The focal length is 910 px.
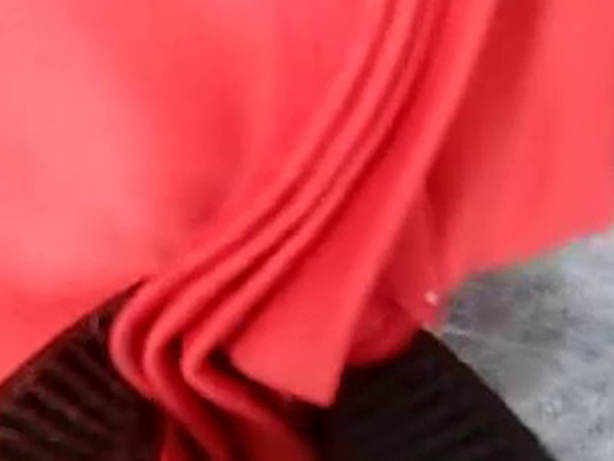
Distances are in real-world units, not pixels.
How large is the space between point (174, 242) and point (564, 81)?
50 mm

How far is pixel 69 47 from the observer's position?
10.2 centimetres

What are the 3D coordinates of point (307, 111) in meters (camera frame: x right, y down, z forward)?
(0.000, -0.013, 0.102)

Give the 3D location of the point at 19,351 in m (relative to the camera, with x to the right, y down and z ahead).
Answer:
(-0.039, 0.016, 0.126)

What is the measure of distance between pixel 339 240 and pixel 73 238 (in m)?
0.035

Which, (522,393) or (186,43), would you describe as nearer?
(186,43)

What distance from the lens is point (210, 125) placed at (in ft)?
0.348

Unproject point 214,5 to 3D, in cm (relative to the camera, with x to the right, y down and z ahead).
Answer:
(-1.0, -2.5, 9.9)

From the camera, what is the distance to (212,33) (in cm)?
10.0

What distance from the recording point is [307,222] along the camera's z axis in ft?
0.343

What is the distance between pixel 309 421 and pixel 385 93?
0.042 meters

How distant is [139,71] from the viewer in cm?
10.3

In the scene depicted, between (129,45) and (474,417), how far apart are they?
5.6cm

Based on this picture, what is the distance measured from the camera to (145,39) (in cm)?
10.1

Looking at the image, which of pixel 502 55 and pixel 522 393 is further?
pixel 522 393

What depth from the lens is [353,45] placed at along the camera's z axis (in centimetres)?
9.4

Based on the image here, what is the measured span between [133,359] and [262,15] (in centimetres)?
4.3

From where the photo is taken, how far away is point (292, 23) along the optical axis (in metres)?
0.098

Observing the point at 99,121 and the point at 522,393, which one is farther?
the point at 522,393

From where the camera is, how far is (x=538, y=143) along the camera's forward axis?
103 mm
